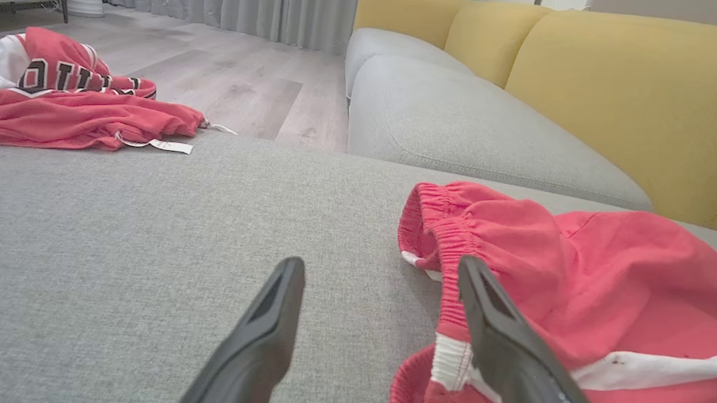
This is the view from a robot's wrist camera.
### what depth is pixel x=205, y=255 at
Write numbers in words.
twenty-four centimetres

### Let me check the distance from pixel x=479, y=280 to pixel x=495, y=340. Write numbers in words.
two centimetres

### Say how far pixel x=162, y=322 is from pixel x=205, y=255. Write numbers in words.
five centimetres

### Which has the lower depth value, pixel x=495, y=340 or pixel x=162, y=322?
pixel x=495, y=340

### What distance is pixel x=47, y=132 from the camera at? Write numbers in words.
thirty-three centimetres

### Depth of pixel x=479, y=280 from the viewer? Write numbers in words.
nine centimetres

### If I'm looking through this camera, how far away is pixel x=521, y=75? Write numbers in words.
one hundred fifty-one centimetres

### Looking at this photo, what's the depth of pixel x=55, y=330? Write numbers in words.
eighteen centimetres

